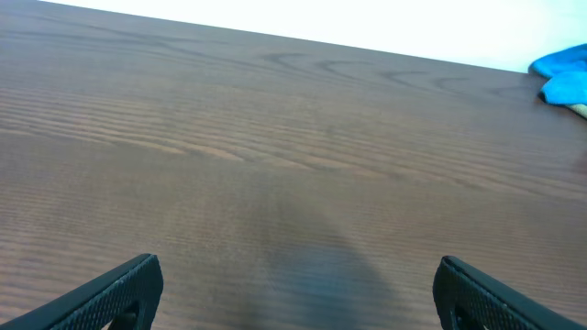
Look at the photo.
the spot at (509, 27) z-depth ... 569 mm.
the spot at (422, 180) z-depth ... 335 mm.
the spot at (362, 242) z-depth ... 266 mm.
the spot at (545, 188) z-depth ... 353 mm.
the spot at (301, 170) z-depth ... 320 mm.
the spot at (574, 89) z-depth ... 498 mm.
